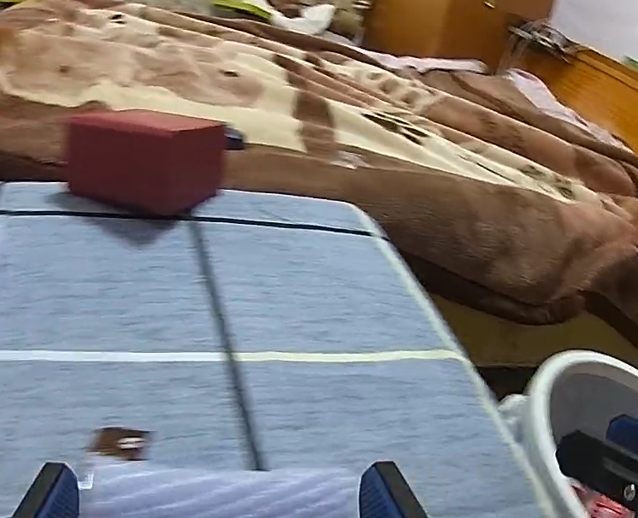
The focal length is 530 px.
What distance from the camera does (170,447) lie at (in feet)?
0.731

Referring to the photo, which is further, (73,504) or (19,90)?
(19,90)

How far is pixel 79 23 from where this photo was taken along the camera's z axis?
3.996 ft

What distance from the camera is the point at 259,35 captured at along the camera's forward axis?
1.582 m

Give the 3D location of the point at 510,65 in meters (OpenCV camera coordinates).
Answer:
(0.824, -0.821, 2.014)

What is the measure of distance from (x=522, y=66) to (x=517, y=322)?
5.442 feet

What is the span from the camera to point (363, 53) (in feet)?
5.688

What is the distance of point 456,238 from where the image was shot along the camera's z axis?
2.318 ft

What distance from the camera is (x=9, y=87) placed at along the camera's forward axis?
0.676 m

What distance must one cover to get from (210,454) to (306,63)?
124.0cm

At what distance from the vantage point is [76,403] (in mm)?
227

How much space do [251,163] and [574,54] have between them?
174.9cm

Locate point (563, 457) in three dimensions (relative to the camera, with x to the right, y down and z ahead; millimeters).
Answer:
(97, 71, 177)

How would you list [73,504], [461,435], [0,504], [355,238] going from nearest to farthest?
[73,504]
[0,504]
[461,435]
[355,238]

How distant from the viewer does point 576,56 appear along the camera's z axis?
179.8 cm

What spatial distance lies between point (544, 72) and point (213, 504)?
220.5 cm

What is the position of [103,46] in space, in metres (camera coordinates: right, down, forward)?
(-0.398, -0.433, 0.917)

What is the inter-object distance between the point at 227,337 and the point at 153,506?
141mm

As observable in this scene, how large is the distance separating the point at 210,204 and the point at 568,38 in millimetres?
1989

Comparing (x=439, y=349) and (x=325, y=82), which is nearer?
(x=439, y=349)

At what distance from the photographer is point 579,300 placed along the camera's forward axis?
0.785 meters

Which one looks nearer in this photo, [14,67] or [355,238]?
[355,238]

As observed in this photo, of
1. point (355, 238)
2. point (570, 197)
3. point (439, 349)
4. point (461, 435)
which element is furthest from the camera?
point (570, 197)
